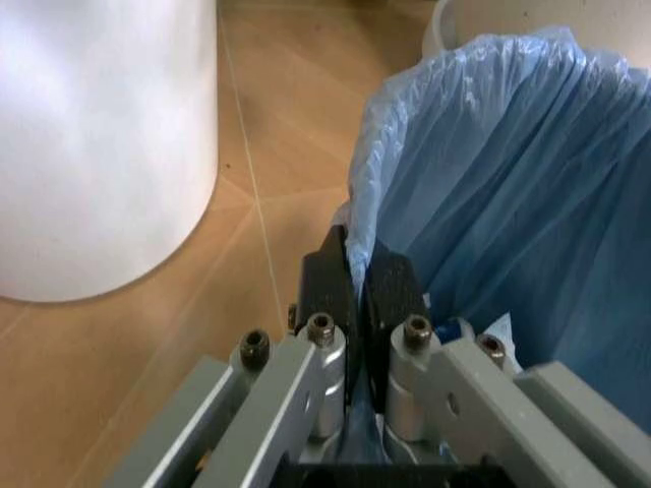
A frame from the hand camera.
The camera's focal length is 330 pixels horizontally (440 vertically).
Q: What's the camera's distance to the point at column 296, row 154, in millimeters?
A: approx. 560 mm
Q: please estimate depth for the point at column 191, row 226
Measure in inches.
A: approx. 17.4 in
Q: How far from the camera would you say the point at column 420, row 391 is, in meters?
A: approx. 0.084 m
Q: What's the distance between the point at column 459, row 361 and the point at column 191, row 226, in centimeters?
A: approx. 42.6 cm
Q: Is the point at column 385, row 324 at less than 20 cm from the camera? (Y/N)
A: Y
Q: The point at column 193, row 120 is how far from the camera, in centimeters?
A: approx. 35.2 cm
